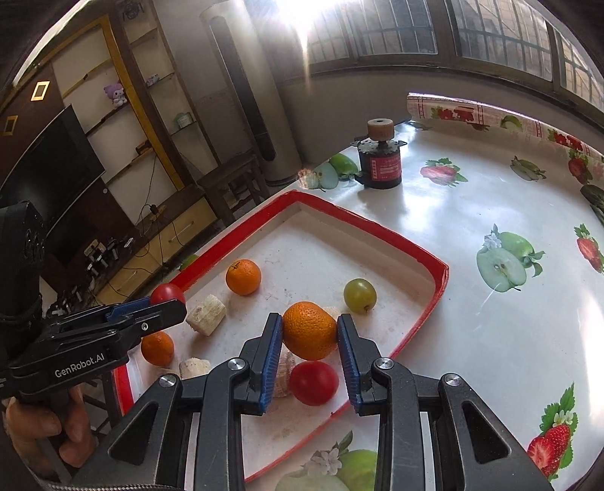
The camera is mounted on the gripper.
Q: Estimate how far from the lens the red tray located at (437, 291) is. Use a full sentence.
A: The red tray located at (437, 291) lies at roughly 0.16m from the camera.
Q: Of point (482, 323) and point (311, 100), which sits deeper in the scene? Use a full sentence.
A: Of point (482, 323) and point (311, 100), the camera is farther from point (311, 100).
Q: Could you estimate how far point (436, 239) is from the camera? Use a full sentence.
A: Relative to the camera, point (436, 239) sits at a depth of 0.22m.
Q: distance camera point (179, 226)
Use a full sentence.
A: The camera depth at point (179, 226) is 1.47m.
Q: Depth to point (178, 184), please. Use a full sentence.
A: In camera coordinates, point (178, 184) has a depth of 1.69m.
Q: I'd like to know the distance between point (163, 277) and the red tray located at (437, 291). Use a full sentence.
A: The red tray located at (437, 291) lies at a distance from point (163, 277) of about 1.83m.
